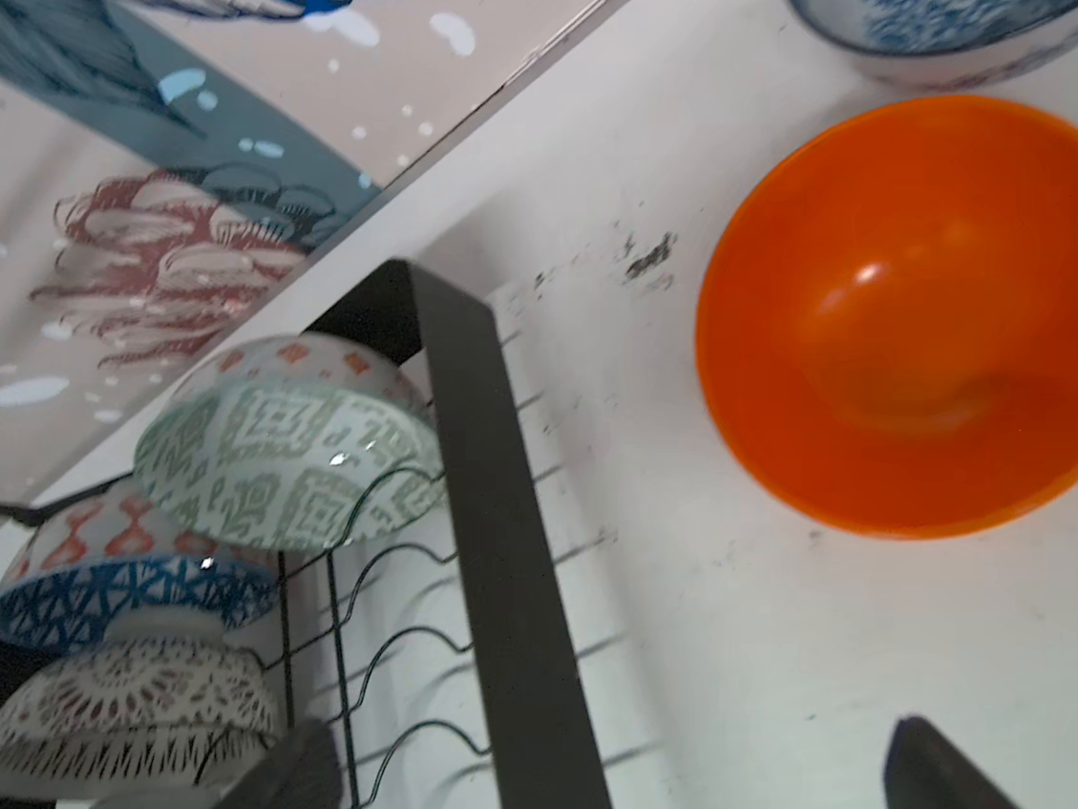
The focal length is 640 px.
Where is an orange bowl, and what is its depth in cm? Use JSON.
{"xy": [933, 326], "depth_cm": 20.2}
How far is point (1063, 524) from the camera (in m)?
0.186
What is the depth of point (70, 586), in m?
0.295
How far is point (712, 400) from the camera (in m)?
0.195
